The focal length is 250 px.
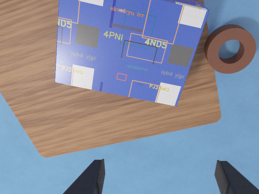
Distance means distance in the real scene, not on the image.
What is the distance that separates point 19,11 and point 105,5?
0.133 m

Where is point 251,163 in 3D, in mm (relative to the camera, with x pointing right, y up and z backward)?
(211, -114, -429)

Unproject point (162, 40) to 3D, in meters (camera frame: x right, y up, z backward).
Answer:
(0.036, 0.061, -0.272)

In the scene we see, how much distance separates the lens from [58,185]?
1.586ft

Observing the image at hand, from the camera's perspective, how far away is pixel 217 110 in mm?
379

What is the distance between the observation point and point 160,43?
274 mm

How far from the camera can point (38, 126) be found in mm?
413

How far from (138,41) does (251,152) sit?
287 mm

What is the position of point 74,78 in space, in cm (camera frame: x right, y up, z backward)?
(-6.5, 2.3, -30.1)

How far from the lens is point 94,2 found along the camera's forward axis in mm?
257

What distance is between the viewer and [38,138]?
1.400 ft

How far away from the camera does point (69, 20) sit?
0.878 feet

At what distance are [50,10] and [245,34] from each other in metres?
0.244

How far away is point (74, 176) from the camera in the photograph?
469 millimetres

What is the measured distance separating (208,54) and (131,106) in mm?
138

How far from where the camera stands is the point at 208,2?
30.4cm

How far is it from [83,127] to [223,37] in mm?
249
